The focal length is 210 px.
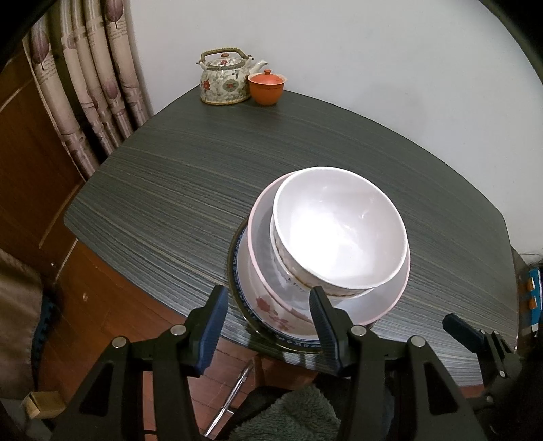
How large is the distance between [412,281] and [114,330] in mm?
1075

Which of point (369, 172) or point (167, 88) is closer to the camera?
point (369, 172)

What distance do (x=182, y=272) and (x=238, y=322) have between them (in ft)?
0.299

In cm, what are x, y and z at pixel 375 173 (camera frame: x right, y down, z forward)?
(20.8, -11.2, 35.5)

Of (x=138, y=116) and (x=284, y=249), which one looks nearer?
(x=284, y=249)

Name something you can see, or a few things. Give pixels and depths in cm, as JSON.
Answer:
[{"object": "dark striped-wood table", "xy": [190, 189], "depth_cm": 29.8}]

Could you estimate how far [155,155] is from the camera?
13.05 inches

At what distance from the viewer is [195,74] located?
0.523m

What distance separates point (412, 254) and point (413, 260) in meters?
0.010

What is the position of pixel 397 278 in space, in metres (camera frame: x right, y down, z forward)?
(0.114, 0.041, 0.157)

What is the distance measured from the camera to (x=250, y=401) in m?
0.228

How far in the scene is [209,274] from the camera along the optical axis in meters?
0.242

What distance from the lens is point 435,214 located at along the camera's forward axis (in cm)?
32.7

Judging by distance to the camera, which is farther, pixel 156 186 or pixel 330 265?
pixel 156 186

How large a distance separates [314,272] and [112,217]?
311 millimetres

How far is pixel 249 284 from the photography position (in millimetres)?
198

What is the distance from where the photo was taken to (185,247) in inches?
10.02

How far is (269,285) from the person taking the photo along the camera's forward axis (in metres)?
0.148
